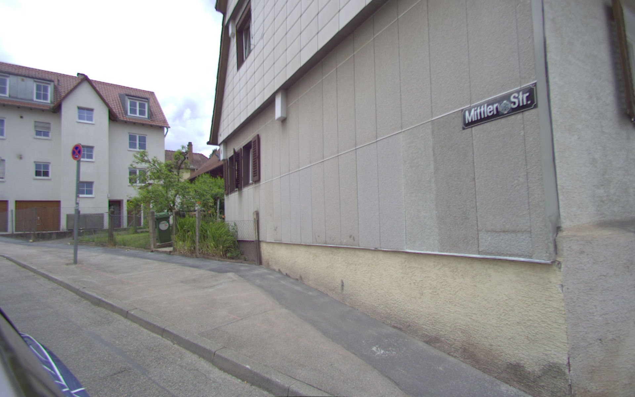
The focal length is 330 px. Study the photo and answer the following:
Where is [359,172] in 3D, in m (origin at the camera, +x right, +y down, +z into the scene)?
(0.59, -0.31, 4.19)

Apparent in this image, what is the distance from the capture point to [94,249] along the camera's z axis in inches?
452

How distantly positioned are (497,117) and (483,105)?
0.57 ft

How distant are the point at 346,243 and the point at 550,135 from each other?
2629 millimetres

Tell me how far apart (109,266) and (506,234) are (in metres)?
8.86

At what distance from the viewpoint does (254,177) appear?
8.67 metres

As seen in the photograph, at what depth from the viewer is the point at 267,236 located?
7013 mm

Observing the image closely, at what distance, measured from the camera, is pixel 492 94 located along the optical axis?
2.64 m

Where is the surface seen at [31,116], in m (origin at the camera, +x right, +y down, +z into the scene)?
(-19.51, -5.48, 22.93)

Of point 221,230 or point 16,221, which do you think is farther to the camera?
point 16,221

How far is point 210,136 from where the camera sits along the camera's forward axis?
10.4 metres

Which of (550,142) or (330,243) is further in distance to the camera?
(330,243)

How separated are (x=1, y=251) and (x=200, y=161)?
3372 cm

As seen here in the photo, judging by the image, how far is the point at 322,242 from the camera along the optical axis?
4933 mm

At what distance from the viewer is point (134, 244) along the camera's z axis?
35.3 ft

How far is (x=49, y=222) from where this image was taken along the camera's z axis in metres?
23.1

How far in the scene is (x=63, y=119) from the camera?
23.3 meters

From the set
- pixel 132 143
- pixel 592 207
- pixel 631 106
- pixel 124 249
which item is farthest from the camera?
pixel 132 143

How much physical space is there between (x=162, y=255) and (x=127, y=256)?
4.28 ft

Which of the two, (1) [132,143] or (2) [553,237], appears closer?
(2) [553,237]

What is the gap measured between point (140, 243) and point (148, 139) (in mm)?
18865

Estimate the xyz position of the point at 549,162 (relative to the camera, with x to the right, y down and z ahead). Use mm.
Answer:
(1649, -235, 2294)

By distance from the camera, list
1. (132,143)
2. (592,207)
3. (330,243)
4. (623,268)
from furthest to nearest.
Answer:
(132,143), (330,243), (592,207), (623,268)
